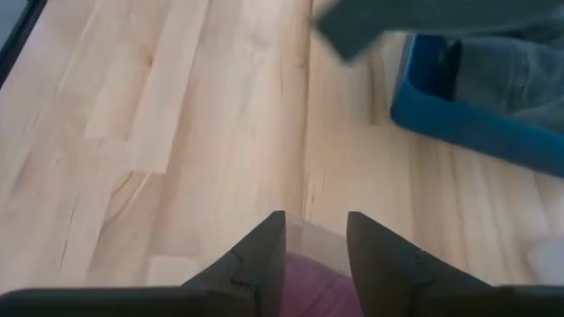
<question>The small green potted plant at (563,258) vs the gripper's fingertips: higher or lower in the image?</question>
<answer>lower</answer>
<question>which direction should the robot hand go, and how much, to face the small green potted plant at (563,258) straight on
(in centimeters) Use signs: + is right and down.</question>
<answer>22.1, 10.4</answer>
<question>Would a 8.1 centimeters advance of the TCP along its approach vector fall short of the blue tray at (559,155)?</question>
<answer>yes</answer>
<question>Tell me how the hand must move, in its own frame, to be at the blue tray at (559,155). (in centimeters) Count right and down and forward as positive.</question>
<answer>25.0, 3.3, 18.6</answer>
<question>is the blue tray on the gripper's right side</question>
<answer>yes</answer>
